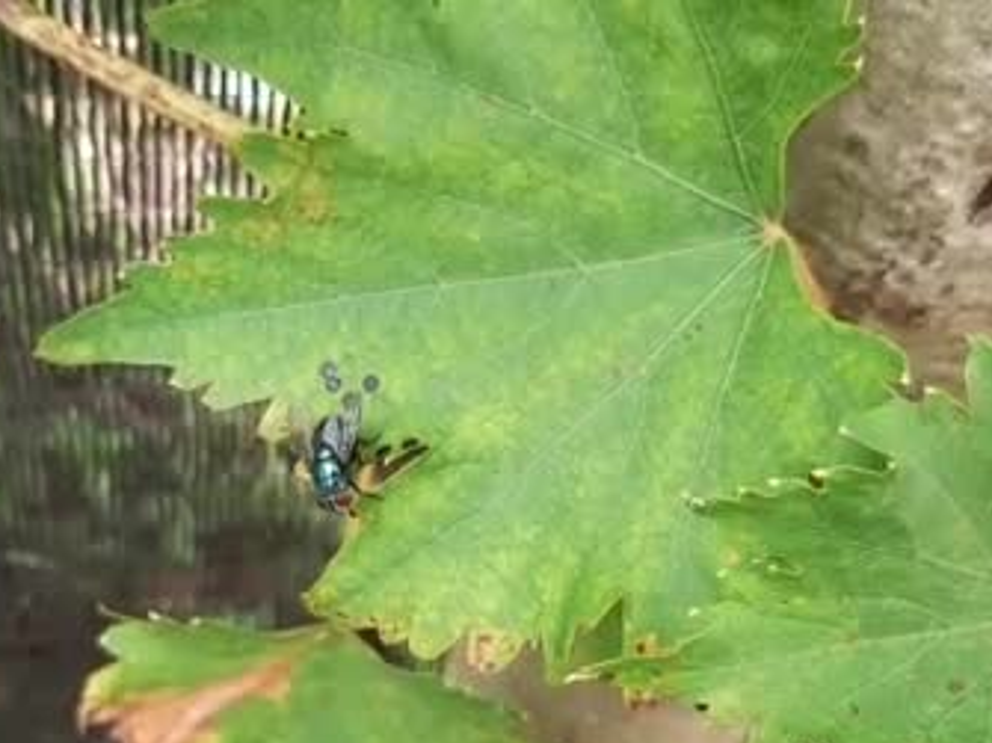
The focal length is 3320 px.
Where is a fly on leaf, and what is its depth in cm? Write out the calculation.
Location: (347, 451)
Endpoints: (333, 362), (350, 516)
Size in pixels = sqrt((350 - 333)^2 + (516 - 362)^2) = 155 px
Physical size: about 1.5 cm
Distance = focal length * physical size / size in pixels = 3320 * 1.5 / 155 = 32.1 cm
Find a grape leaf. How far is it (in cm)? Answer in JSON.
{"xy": [946, 623], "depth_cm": 31.0}
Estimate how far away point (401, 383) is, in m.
0.32
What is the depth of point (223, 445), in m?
0.44
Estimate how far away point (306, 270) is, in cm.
31.8
